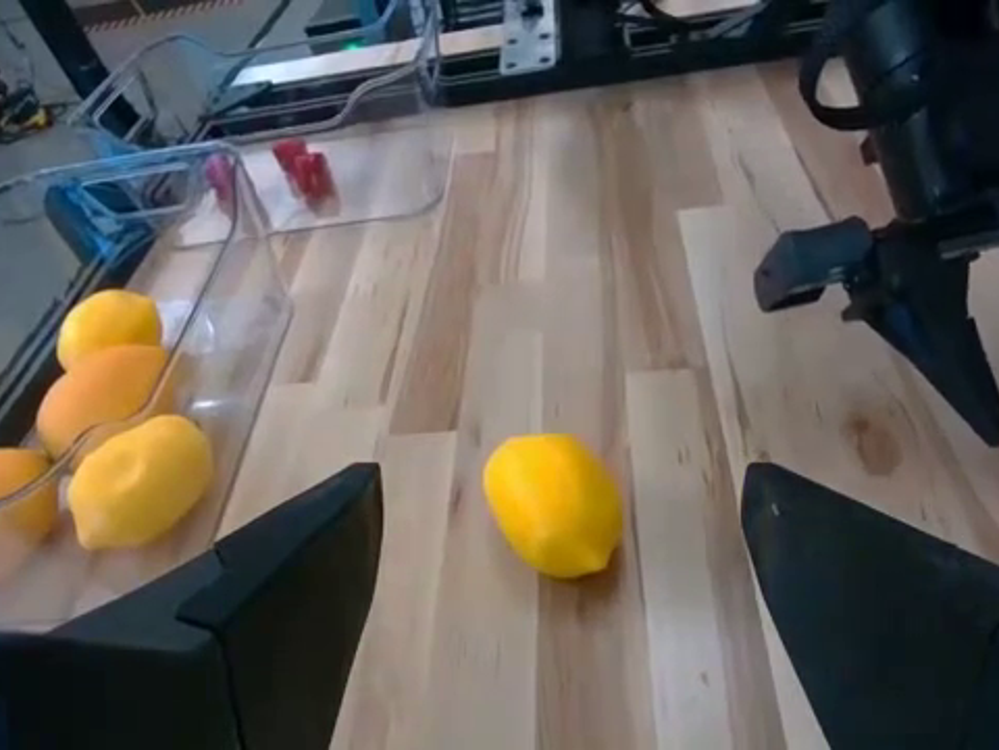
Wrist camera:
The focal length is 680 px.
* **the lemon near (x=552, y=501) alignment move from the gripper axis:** 0.01 m right, 0.08 m down
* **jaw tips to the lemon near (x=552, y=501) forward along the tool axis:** 0.13 m
